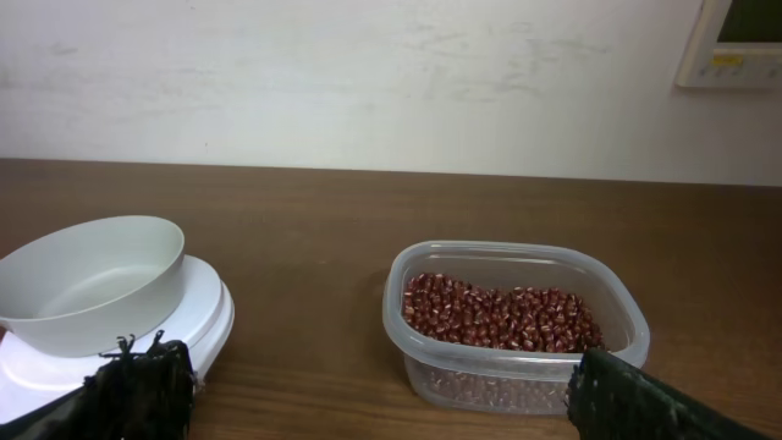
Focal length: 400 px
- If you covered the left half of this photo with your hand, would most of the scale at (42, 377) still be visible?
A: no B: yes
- A
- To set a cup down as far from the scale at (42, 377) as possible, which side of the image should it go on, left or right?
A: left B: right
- B
